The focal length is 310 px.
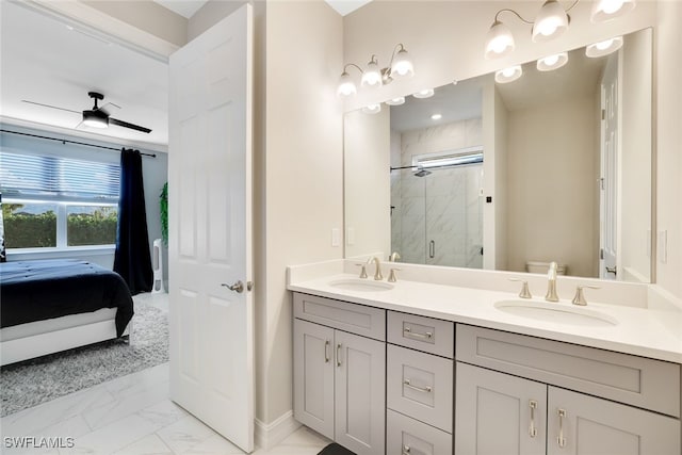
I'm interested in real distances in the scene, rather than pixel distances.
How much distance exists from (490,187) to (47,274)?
3.87 meters

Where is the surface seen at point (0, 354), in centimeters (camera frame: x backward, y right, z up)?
(-244, -269, -100)

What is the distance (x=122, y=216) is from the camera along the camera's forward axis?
5.11 m

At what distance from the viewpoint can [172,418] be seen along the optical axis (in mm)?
1921

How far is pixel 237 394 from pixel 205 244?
840mm

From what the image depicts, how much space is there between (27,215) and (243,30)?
4972 millimetres

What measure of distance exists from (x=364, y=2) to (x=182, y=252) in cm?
202

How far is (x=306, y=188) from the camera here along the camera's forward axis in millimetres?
1898

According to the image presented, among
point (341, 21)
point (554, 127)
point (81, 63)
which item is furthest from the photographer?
point (81, 63)

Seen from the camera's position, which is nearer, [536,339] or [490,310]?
[536,339]

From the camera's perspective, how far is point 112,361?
2.68m

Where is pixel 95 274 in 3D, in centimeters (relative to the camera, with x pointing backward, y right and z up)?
(-299, -238, -45)

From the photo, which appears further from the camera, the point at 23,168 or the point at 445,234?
the point at 23,168

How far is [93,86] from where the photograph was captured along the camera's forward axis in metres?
3.16

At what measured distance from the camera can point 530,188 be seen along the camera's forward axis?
1.56 meters

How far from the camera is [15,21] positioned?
2.13m

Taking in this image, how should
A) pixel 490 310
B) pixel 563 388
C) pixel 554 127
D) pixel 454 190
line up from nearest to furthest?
pixel 563 388 < pixel 490 310 < pixel 554 127 < pixel 454 190

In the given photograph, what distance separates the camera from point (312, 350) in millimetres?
1701

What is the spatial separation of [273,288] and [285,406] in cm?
70

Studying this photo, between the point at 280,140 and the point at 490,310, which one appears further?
the point at 280,140

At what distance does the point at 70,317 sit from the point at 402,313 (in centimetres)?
308

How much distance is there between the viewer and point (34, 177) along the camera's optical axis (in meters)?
4.39

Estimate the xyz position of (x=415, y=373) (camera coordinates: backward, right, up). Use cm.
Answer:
(-132, 32, -62)
